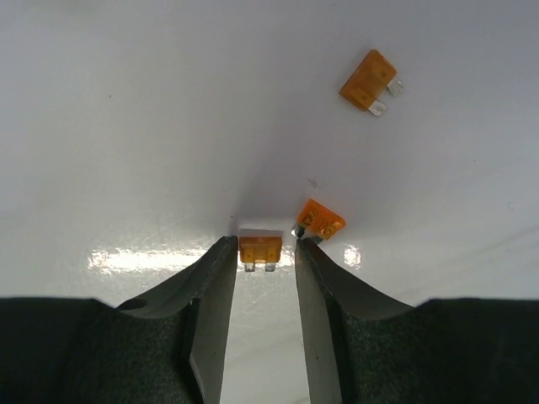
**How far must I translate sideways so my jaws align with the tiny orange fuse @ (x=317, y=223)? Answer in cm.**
2.5 cm right

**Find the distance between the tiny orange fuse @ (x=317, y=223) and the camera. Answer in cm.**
14.6 cm

